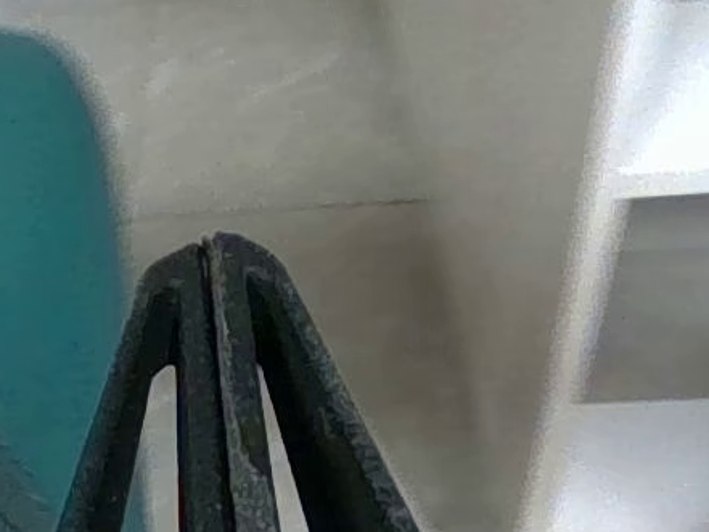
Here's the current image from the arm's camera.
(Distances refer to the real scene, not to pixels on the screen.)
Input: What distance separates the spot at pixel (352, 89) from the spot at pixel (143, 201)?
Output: Estimated: 36 centimetres.
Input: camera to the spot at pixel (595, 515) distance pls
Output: Its depth is about 86 centimetres.
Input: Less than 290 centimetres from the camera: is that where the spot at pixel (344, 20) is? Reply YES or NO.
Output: YES
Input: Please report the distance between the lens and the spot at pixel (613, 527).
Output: It's about 85 centimetres away.
